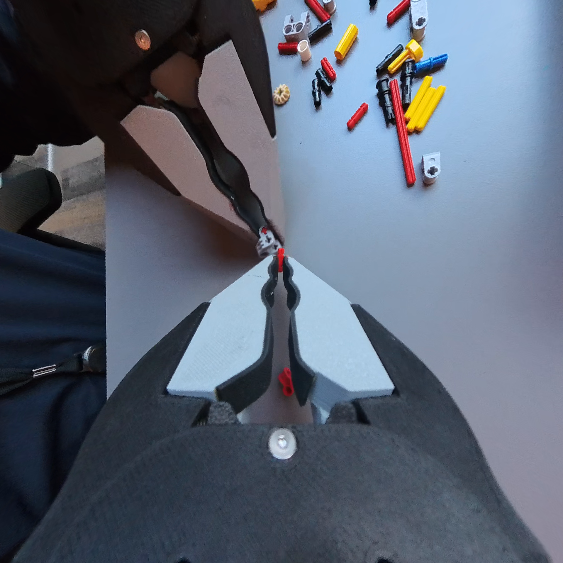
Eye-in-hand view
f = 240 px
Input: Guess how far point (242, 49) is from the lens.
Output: That's 10.3 centimeters.
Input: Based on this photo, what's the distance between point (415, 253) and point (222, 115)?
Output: That's roughly 12.7 centimeters.
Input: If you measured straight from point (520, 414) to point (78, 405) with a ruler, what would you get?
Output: Just about 34.8 centimeters.
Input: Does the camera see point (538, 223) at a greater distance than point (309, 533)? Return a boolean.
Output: true
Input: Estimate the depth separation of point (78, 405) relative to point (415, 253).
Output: About 9.8 centimeters further away.
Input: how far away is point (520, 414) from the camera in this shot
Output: About 11.8 centimeters from the camera.
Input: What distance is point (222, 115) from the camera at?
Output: 11.6 centimeters from the camera.
